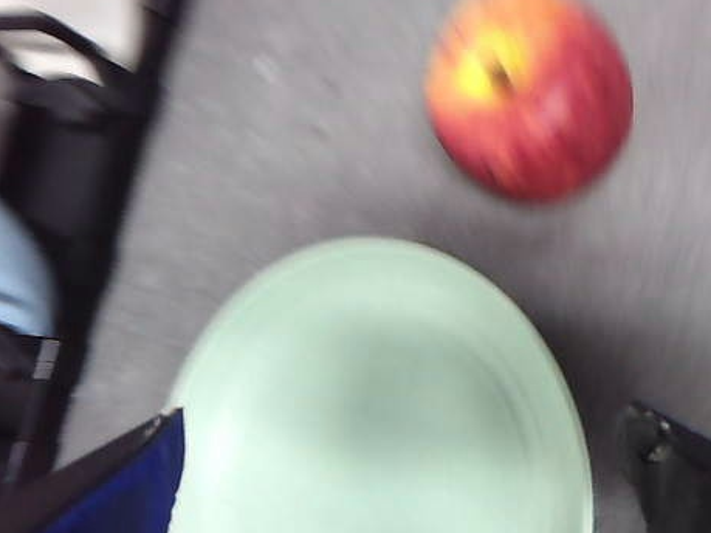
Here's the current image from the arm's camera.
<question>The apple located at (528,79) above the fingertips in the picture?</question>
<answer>yes</answer>
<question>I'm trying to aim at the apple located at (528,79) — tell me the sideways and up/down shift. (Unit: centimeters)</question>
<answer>4.3cm to the right; 5.3cm up</answer>
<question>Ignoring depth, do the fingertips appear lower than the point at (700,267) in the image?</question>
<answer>yes</answer>
